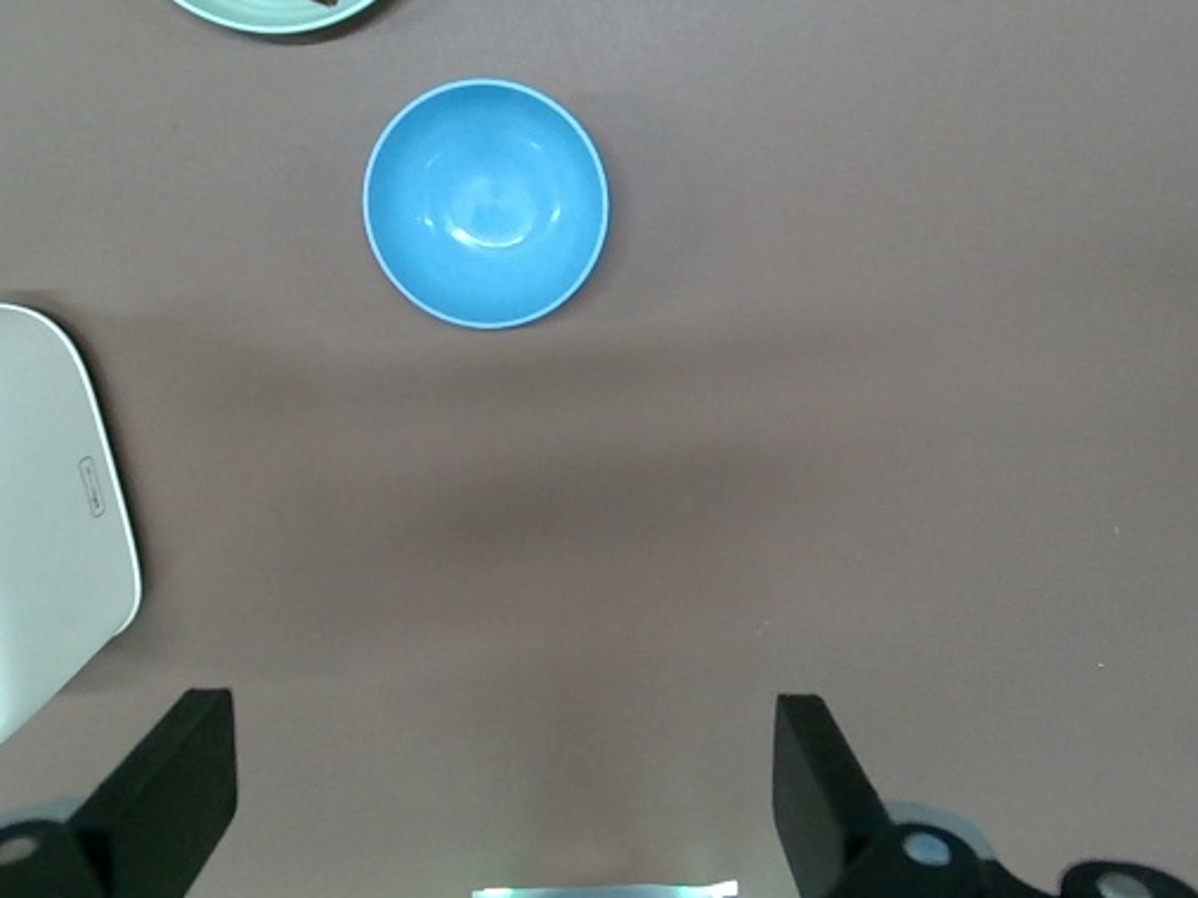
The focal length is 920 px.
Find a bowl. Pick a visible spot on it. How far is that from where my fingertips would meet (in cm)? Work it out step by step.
Where the fingertips would meet: at (509, 713), depth ≈ 16.4 cm
Bowl: at (483, 178), depth ≈ 53.0 cm
Forward = object depth − fingertip depth = 53.0 − 16.4 = 36.6 cm
Right of the fingertips ≈ -3.8 cm
Down from the fingertips ≈ -17.1 cm
Straight-line distance = √(forward² + right² + down²) = √(36.6² + (-3.8)² + (-17.1)²) = 40.6 cm
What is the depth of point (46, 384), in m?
0.525
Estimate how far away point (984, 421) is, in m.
0.574
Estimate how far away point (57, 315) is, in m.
0.571
